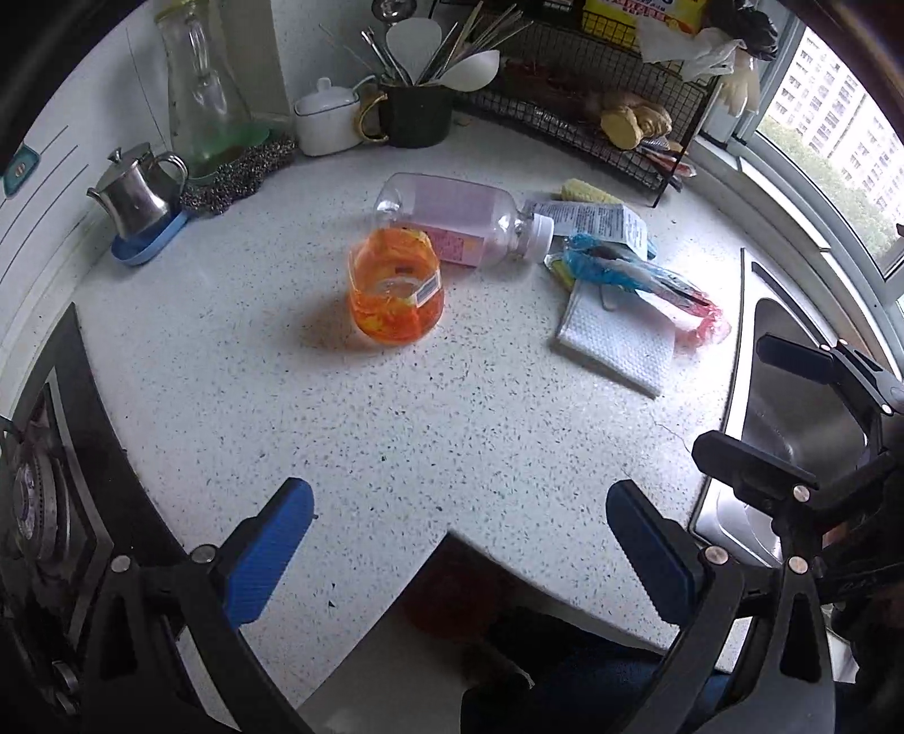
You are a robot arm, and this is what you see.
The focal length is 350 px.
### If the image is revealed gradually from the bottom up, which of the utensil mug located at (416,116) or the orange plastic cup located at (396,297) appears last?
the utensil mug

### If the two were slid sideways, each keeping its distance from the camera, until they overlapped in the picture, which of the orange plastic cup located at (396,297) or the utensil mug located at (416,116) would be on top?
the orange plastic cup

